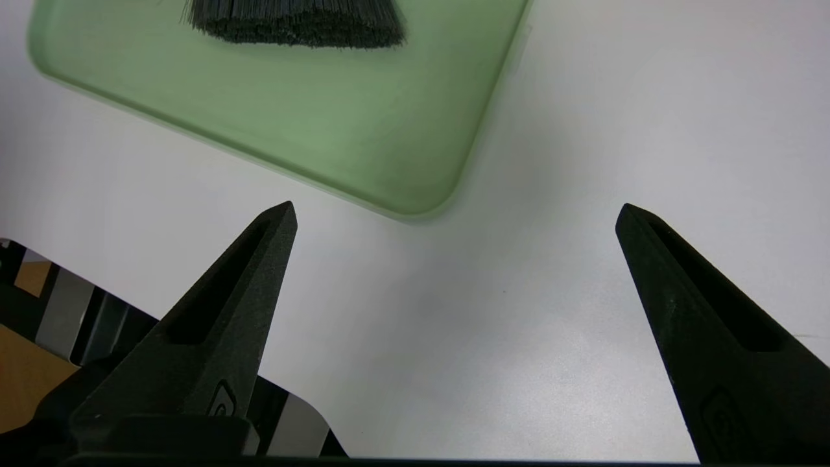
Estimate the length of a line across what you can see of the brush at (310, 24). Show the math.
True span ≈ 14.1 cm
Endpoints: (190, 24), (401, 24)
Apparent span = 401 - 190 = 211 px
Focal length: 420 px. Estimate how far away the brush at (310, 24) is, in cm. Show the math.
Distance = focal length · true span / apparent span = 420 · 14.1 / 211 = 28.1 cm
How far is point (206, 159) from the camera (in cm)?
31.3
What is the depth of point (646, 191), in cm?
24.6
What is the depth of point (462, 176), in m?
0.270
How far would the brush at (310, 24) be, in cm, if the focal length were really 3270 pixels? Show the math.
Distance = focal length · true span / apparent span = 3270 · 14.1 / 211 = 218.5 cm
